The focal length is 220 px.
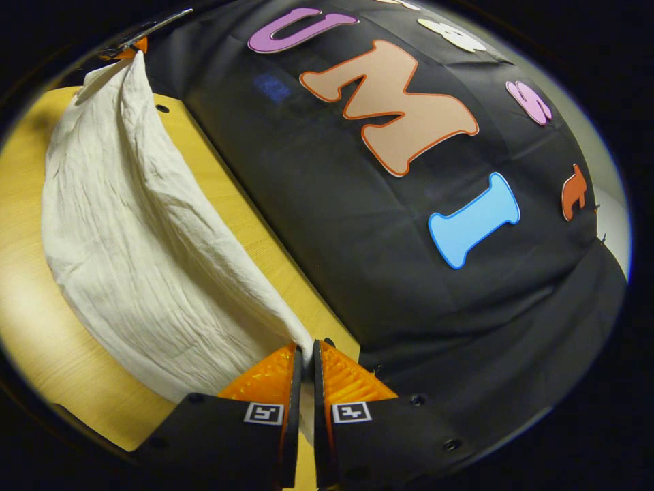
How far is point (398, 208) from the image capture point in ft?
1.555

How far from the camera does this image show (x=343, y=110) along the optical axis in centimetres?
41.1

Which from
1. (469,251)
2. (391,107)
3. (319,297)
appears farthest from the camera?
(319,297)

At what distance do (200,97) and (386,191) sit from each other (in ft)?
2.107

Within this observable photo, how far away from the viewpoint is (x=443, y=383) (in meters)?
0.568

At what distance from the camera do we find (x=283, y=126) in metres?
0.465

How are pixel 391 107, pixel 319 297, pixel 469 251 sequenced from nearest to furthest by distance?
pixel 391 107
pixel 469 251
pixel 319 297

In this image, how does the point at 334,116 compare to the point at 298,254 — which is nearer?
the point at 334,116

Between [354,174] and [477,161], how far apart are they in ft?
1.038

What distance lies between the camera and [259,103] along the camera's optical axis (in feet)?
1.424

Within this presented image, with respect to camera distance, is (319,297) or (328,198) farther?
(319,297)

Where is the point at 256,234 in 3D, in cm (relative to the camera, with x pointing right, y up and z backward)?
(-16.8, 2.9, -50.1)

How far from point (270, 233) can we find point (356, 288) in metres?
0.277

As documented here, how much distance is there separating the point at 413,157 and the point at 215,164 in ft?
1.629

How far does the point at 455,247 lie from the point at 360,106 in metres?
0.438

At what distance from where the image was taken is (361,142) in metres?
0.444

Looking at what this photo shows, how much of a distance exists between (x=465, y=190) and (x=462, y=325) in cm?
45.7

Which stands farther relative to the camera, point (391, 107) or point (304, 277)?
point (304, 277)

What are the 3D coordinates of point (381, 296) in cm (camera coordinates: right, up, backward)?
(14.4, -14.9, -54.7)

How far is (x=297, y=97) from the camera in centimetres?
41.4

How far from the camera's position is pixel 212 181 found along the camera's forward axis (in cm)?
45.5

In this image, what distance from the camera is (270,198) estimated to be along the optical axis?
0.524 meters

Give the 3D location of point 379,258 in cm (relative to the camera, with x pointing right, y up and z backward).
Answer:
(12.6, -3.4, -51.5)
